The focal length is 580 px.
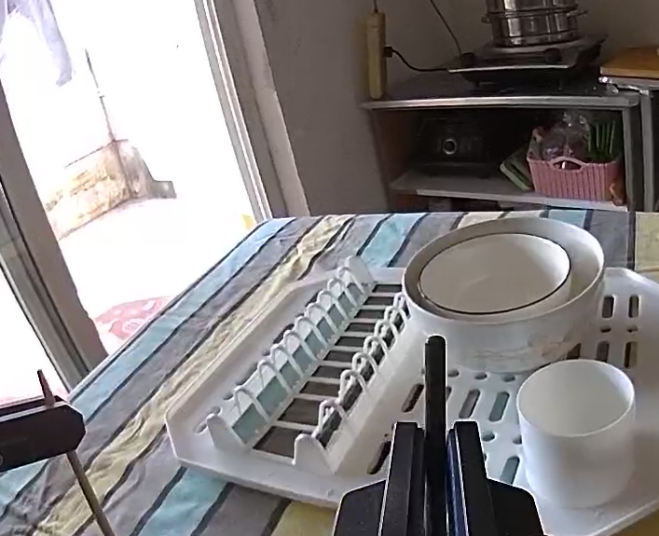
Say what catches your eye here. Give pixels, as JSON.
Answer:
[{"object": "thin dark chopstick", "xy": [435, 511]}]

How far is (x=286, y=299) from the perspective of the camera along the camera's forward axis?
1.997 ft

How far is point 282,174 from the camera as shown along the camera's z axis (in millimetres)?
1456

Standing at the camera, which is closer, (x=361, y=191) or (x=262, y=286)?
(x=262, y=286)

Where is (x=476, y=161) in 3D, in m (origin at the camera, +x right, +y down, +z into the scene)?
(0.396, -0.294, 1.516)

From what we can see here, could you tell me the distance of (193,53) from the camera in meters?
1.376

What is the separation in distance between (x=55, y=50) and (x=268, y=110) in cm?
175.3

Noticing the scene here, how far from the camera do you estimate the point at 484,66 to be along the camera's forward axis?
1.274m

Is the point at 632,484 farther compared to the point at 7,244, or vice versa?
the point at 7,244

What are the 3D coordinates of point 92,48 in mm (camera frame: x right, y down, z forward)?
(-1312, -1173, 2756)

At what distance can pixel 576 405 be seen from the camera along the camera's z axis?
306 mm

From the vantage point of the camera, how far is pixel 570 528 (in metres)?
0.272

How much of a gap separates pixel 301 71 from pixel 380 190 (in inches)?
17.62

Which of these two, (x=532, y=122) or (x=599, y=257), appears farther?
(x=532, y=122)

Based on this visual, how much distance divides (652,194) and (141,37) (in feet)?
8.580

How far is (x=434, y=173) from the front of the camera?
1.609 meters

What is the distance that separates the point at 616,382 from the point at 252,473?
0.255 meters

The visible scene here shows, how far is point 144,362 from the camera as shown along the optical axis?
0.590 metres
